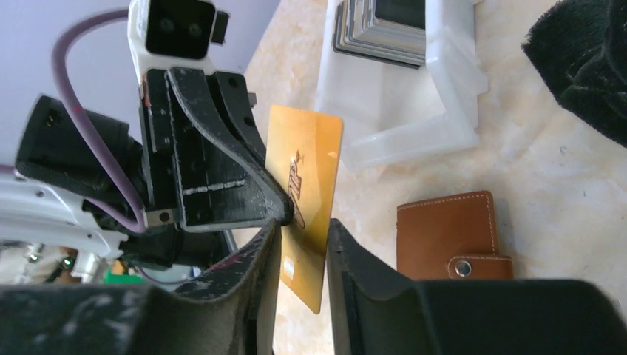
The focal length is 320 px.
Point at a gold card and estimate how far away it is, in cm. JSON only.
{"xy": [303, 131], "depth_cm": 13.7}
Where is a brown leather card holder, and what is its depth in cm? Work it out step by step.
Location: (447, 237)
Edges: (397, 235), (497, 235)
Span in pixels = 497 - 397 = 100 px
True span ≈ 7.4 cm
Depth = focal length · true span / span in pixels = 320 · 7.4 / 100 = 23.7 cm
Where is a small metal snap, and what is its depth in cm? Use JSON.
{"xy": [462, 266], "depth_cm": 20.8}
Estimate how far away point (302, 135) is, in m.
0.137
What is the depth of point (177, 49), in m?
0.212
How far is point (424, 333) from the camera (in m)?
0.036
